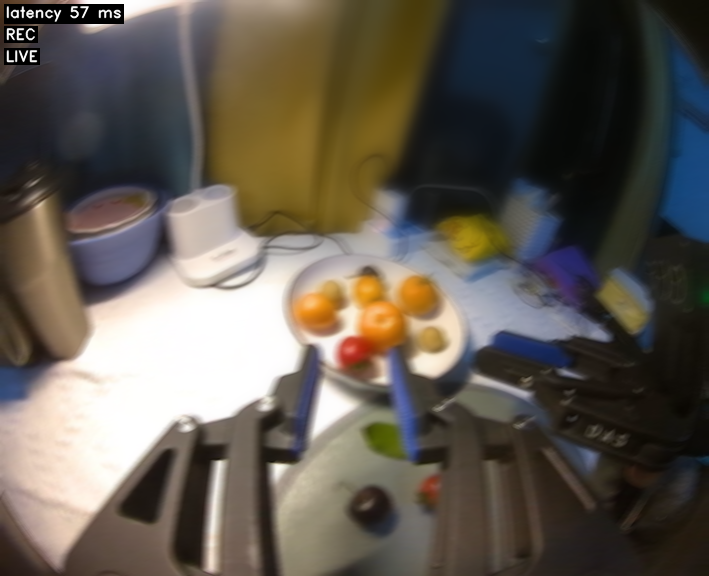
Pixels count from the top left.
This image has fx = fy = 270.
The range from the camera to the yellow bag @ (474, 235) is 380 mm.
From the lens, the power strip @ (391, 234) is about 395 mm away.
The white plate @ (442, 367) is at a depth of 219 mm.
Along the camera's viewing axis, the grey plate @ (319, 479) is 146 mm out.
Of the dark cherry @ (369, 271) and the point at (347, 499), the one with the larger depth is the dark cherry @ (369, 271).
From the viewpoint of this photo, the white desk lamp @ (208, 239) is 284 mm away.
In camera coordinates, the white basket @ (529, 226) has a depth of 426 mm.
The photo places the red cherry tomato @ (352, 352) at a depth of 207 mm.
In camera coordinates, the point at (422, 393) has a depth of 85 mm.
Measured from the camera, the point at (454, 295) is 346 mm away.
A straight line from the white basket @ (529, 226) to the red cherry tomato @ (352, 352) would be 432 mm long.
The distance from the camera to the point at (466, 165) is 519 mm.
